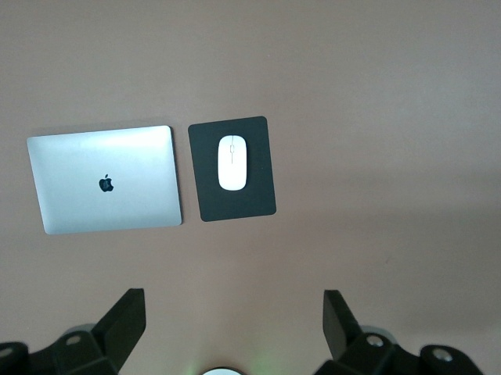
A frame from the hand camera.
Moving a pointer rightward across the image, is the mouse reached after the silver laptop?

Yes

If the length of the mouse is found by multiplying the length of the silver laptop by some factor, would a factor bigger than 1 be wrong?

Yes

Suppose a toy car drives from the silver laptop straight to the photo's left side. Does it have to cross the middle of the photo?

No

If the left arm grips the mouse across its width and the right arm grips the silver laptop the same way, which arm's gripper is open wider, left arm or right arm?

Right arm

